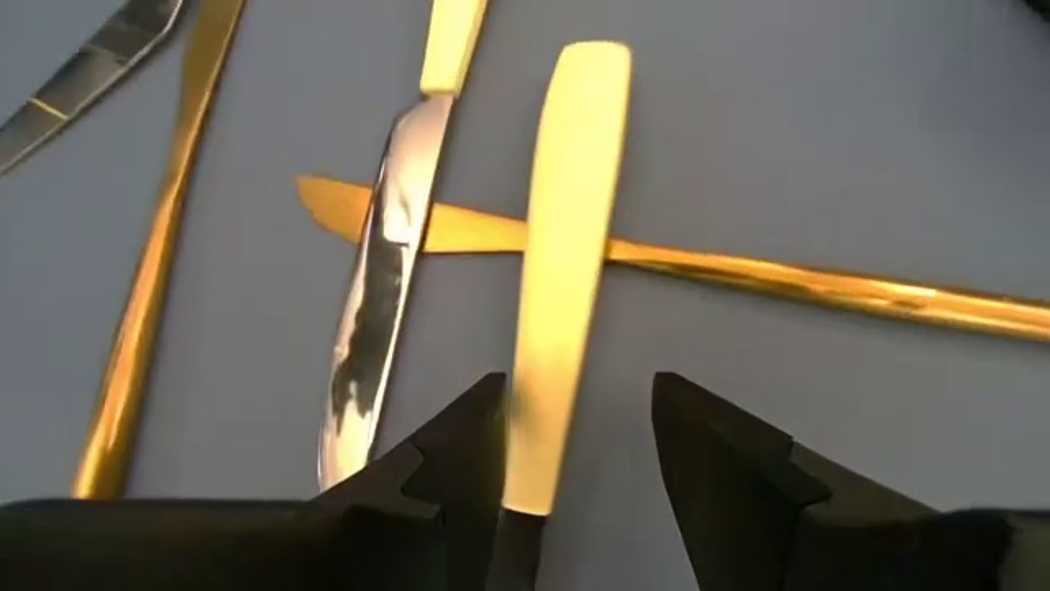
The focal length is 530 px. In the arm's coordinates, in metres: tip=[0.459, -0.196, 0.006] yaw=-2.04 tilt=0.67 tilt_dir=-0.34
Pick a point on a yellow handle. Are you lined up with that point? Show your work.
Yellow handle: pixel (563, 247)
Going straight down, the gripper lands at: (578, 394)
Gap right in the picture ≈ -0.002 m
Gap up in the picture ≈ 0.028 m
Picture right, in the arm's axes = (cos(yaw), sin(yaw)) = (cos(-2.04), sin(-2.04)) = (-0.452, -0.892)
Picture up, in the arm's axes = (-sin(yaw), cos(yaw)) = (0.892, -0.452)
Move = gap right × picture right + gap up × picture up = -0.002 × (-0.452, -0.892) + 0.028 × (0.892, -0.452) = (0.026, -0.011) m
Target = tip + move = (0.459, -0.196) + (0.026, -0.011) = (0.485, -0.207) m
Length of the move = √(0.026² + (-0.011)²) = 0.028 m
Lined up (within 0.02 m)? 0.028 ≥ 0.02, so no
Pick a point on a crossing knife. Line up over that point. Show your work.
Crossing knife: pixel (381, 288)
Going straight down, the gripper lands at: (578, 394)
Gap right in the picture ≈ -0.046 m
Gap up in the picture ≈ 0.026 m
Picture right, in the arm's axes = (cos(yaw), sin(yaw)) = (cos(-2.04), sin(-2.04)) = (-0.452, -0.892)
Picture up, in the arm's axes = (-sin(yaw), cos(yaw)) = (0.892, -0.452)
Move = gap right × picture right + gap up × picture up = -0.046 × (-0.452, -0.892) + 0.026 × (0.892, -0.452) = (0.044, 0.029) m
Target = tip + move = (0.459, -0.196) + (0.044, 0.029) = (0.503, -0.167) m
Length of the move = √(0.044² + 0.029²) = 0.053 m
Lined up already (within 0.02 m)? 0.053 ≥ 0.02, so no
